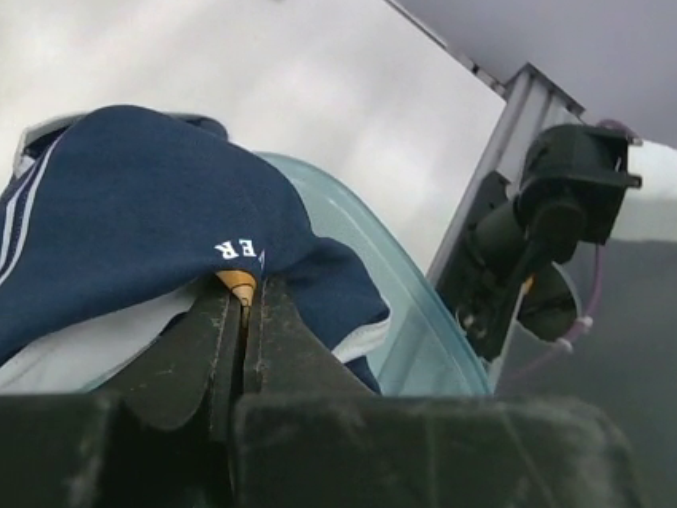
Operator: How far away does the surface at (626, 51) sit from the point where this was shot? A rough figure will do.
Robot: 71cm
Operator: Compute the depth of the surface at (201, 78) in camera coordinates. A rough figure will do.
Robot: 50cm
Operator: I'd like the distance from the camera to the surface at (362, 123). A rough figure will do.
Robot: 58cm
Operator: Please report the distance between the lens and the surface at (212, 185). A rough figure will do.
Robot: 14cm
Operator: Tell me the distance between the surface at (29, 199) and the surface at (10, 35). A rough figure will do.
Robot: 37cm
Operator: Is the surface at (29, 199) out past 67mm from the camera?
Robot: yes
